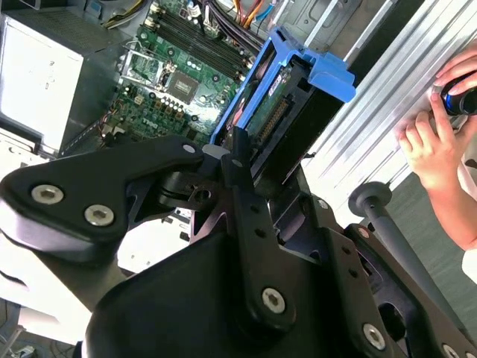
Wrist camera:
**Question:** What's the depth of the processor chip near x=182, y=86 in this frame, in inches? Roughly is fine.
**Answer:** 18 in

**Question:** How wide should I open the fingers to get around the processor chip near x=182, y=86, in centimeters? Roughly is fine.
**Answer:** 4 cm

